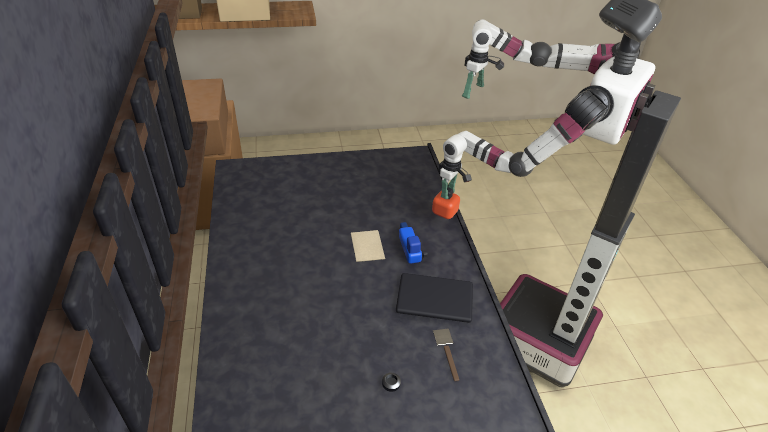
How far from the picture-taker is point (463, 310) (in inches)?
73.02

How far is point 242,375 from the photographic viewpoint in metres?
1.660

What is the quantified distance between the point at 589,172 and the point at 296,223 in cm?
243.7

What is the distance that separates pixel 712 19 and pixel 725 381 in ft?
7.268

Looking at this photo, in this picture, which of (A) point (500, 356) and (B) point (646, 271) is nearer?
(A) point (500, 356)

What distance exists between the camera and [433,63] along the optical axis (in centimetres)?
385.8

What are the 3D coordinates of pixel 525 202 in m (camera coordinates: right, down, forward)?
(0.917, -0.087, 3.533)

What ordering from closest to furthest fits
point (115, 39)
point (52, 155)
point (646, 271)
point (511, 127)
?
1. point (52, 155)
2. point (115, 39)
3. point (646, 271)
4. point (511, 127)

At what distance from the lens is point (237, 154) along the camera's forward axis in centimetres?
329.7

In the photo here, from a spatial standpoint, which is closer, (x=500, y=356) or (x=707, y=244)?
(x=500, y=356)

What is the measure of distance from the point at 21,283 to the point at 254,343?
81.8 centimetres

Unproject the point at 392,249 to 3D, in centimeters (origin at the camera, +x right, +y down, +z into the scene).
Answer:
(3.3, 12.9, 209.5)

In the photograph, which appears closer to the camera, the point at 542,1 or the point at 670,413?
the point at 670,413

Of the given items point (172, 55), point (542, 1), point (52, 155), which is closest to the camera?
point (52, 155)

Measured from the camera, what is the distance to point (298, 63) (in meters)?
3.681

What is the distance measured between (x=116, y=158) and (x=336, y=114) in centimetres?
269.8

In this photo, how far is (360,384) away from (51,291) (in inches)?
34.61

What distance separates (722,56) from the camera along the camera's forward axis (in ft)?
10.997

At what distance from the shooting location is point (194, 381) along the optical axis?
2473 millimetres

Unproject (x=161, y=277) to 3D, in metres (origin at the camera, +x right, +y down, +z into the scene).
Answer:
(-0.647, 0.179, 1.587)

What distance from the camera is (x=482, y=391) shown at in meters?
1.650

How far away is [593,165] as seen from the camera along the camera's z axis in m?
3.876

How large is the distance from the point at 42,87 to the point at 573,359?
2.146m
